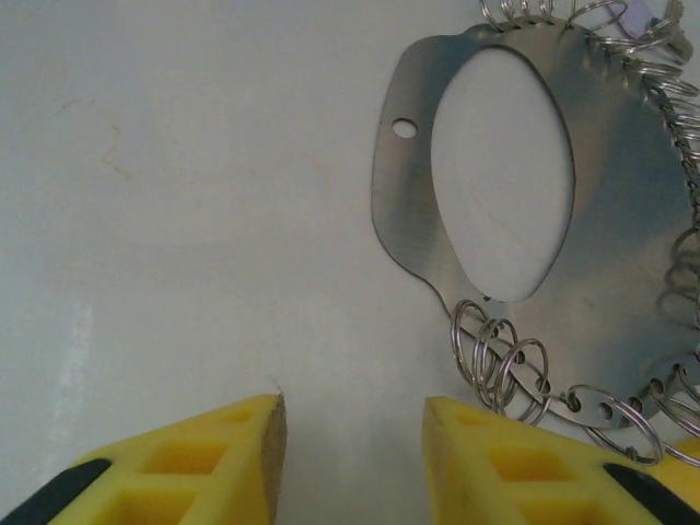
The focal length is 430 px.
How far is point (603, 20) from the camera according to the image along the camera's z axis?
0.662 ft

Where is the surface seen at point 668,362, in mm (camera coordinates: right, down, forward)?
(96, 30, 127)

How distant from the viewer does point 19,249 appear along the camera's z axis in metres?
0.113

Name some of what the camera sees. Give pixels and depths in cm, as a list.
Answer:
- flat grey metal plate [407,208]: 13.8 cm

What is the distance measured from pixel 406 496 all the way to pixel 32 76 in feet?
0.550

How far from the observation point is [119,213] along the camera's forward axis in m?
0.122

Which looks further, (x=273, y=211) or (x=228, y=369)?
(x=273, y=211)

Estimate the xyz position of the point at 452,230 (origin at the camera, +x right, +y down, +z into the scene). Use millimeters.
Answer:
(33, -10, 137)

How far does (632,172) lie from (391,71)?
99 mm

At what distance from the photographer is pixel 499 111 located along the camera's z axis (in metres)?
0.165

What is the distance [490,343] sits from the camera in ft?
0.400

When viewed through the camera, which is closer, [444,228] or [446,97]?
[444,228]

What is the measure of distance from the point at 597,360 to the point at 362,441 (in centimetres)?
7.4

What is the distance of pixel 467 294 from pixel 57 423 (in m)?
0.109

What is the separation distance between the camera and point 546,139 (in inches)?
6.36

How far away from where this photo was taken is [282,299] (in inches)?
4.66

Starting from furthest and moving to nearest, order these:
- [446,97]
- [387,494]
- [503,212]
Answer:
[446,97] → [503,212] → [387,494]

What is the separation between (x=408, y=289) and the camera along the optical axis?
12.5 centimetres
